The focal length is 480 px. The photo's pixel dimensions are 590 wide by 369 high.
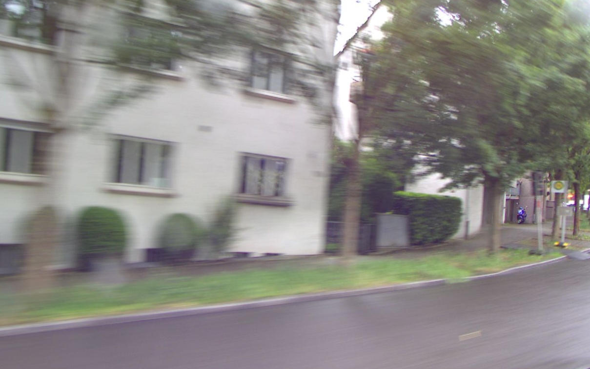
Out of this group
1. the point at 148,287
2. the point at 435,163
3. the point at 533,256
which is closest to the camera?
the point at 148,287

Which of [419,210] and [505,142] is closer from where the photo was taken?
[505,142]

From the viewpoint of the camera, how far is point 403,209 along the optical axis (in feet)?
60.6

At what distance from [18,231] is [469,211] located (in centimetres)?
1906

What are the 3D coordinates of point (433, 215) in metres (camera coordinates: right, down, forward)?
(5.26, 1.17, 18.97)

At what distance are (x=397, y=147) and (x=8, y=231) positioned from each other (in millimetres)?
11122

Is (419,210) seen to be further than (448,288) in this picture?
Yes

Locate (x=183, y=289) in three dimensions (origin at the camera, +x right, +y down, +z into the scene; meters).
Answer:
(-1.94, 1.75, 8.16)

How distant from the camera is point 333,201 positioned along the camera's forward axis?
17.7 meters

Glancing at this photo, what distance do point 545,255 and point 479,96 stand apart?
6.31 meters

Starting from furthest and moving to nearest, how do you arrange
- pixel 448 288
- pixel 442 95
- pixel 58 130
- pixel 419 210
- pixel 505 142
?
pixel 419 210, pixel 505 142, pixel 442 95, pixel 448 288, pixel 58 130

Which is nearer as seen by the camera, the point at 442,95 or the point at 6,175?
the point at 6,175

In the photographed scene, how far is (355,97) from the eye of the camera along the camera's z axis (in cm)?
1116

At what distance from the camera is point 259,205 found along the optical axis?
13.8 metres

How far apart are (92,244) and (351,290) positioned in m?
5.84

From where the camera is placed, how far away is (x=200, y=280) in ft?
28.8

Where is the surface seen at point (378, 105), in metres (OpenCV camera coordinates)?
(2.16, -1.99, 13.01)

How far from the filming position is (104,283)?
8433 mm

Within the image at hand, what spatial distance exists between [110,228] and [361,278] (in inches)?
224

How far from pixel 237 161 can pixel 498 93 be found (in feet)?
25.2

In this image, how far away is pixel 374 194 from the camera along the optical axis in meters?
17.4

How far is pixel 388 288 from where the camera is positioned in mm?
9805

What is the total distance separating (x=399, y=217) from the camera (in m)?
18.0
